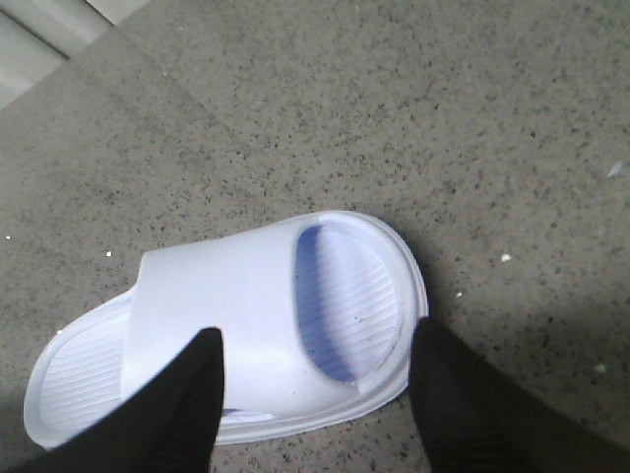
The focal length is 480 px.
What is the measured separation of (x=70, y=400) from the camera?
0.27m

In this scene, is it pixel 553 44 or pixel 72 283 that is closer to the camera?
pixel 553 44

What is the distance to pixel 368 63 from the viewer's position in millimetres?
295

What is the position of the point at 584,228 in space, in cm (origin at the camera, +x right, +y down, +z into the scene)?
(10.4, 0.1, 19.1)

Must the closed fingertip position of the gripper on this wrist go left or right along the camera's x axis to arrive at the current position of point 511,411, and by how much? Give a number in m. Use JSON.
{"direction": "right", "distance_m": 0.029}

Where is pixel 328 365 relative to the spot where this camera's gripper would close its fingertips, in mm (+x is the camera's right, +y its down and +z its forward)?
(3, 22, 71)

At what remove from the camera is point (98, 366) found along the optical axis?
270mm

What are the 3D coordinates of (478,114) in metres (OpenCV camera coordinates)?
(0.079, -0.055, 0.238)

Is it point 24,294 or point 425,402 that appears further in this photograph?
point 24,294

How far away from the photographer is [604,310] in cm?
17.5

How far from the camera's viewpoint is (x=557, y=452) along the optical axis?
0.206ft

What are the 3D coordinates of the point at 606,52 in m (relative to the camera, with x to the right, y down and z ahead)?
(0.129, -0.078, 0.218)

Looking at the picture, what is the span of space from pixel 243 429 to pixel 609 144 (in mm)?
194

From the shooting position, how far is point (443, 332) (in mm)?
104

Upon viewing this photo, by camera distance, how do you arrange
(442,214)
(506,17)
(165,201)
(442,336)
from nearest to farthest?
(442,336)
(442,214)
(506,17)
(165,201)

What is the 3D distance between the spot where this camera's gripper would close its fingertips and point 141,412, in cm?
4.9

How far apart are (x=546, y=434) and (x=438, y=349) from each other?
0.096 feet

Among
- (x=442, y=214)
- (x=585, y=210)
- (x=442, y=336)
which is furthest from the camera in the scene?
(x=442, y=214)

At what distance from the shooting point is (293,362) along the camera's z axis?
185 millimetres

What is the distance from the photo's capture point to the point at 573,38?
0.755ft

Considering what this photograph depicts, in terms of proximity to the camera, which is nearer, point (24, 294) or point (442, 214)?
point (442, 214)

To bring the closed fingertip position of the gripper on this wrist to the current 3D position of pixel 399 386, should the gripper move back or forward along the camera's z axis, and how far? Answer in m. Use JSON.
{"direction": "forward", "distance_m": 0.069}

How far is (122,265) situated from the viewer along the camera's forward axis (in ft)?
1.09

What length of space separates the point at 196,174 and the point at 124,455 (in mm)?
284

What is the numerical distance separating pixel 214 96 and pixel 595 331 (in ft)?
0.97

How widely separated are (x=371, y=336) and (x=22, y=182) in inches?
16.65

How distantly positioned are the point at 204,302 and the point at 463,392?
14.7cm
